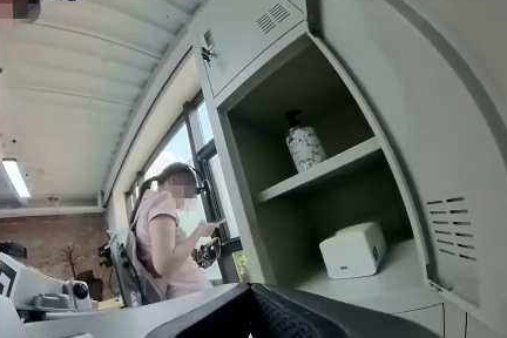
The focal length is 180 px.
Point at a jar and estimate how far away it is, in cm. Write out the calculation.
Location: (305, 148)
Endpoints: (287, 145), (316, 132)
Size in the image = sqrt((316 - 287)^2 + (145 - 132)^2) = 32 px
Real size: about 6.9 cm
Depth = focal length * real size / size in the image = 180 * 6.9 / 32 = 38.8 cm
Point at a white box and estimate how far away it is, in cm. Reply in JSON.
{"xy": [352, 250], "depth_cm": 27.1}
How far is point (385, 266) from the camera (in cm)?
25.5
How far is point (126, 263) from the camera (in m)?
0.517
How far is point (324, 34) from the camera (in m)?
0.213
